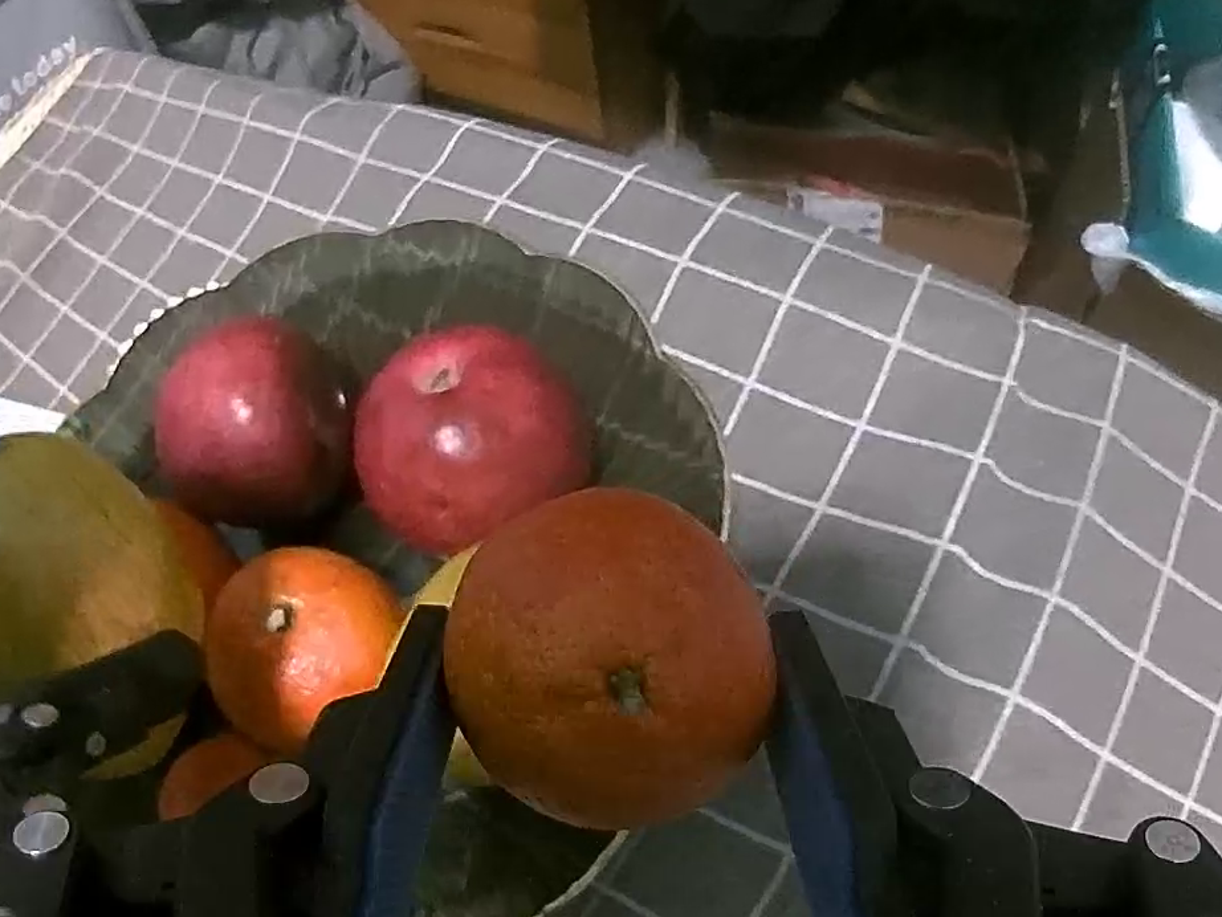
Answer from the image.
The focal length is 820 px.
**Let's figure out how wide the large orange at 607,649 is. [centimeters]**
3.9 cm

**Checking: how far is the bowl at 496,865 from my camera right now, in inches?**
7.1 in

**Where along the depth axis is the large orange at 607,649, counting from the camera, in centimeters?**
8.7 cm

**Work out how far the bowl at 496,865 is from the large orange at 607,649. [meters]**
0.128 m

